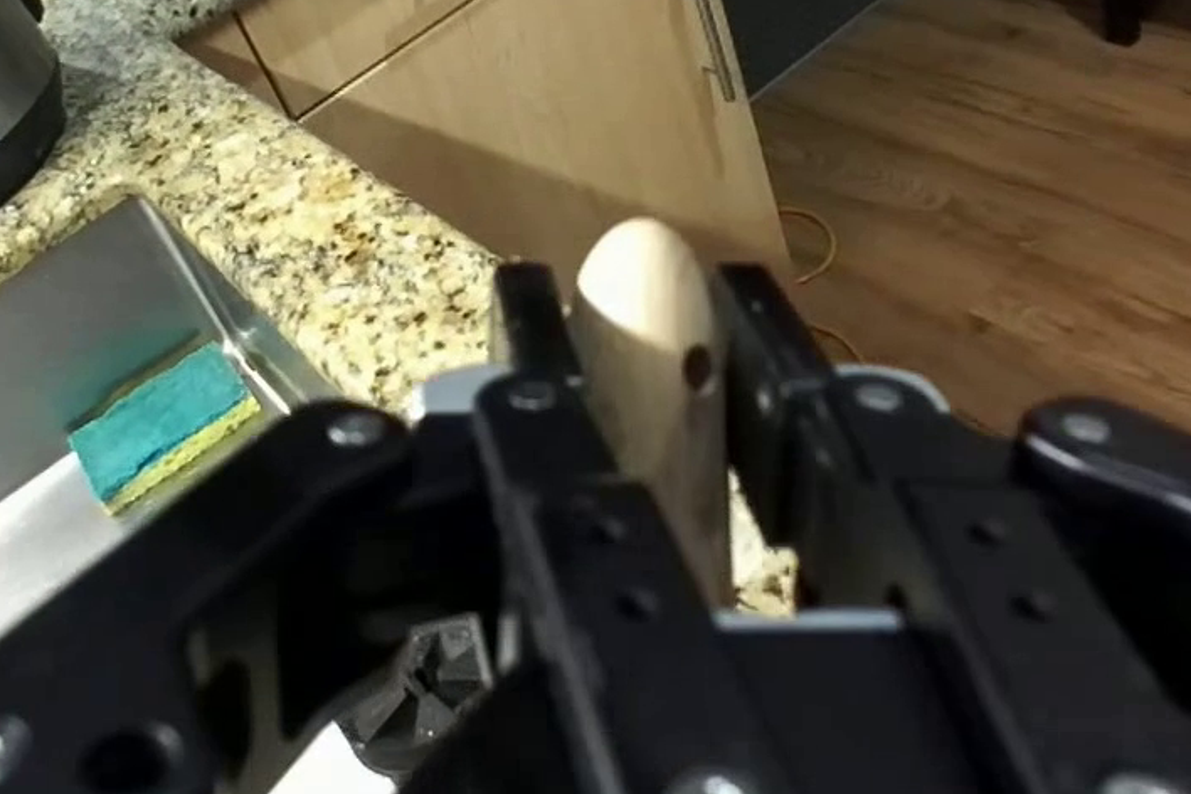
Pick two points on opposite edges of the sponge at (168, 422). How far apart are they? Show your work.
Real size ≈ 11.3 cm
Edges: (86, 478), (238, 375)
Apparent size = √((238 − 86)² + (478 − 375)²) = 184 px
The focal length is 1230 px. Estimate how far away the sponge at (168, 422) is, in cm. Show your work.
Distance = focal length × real size ÷ apparent size = 1230 × 11.3 ÷ 184 = 75.5 cm
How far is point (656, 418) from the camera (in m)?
0.16
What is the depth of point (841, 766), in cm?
8.7
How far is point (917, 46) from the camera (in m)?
1.91
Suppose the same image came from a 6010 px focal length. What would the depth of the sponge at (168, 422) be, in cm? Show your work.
Distance = focal length × real size ÷ apparent size = 6010 × 11.3 ÷ 184 = 369.1 cm
